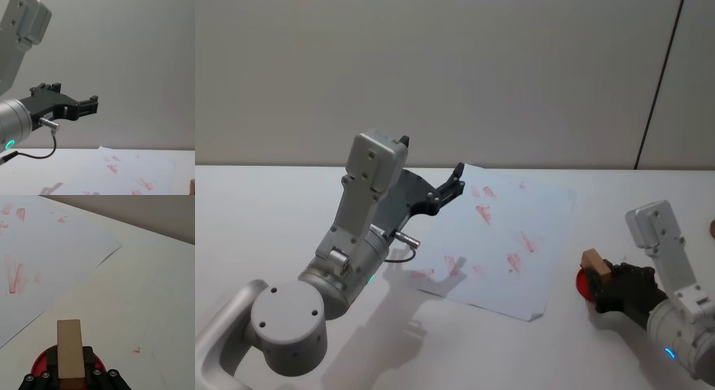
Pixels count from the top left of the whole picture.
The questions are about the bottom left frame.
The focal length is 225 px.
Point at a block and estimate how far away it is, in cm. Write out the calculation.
Position in the image: (69, 348)
Edge pixels: (68, 320), (72, 389)
Span in the image = √((72 - 68)² + (389 - 320)²) = 69 px
Actual span ≈ 4.9 cm
Depth = focal length × actual span / span in the image = 225 × 4.9 / 69 = 16.0 cm
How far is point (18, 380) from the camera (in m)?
0.187
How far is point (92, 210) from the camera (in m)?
0.381
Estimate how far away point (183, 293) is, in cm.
28.1
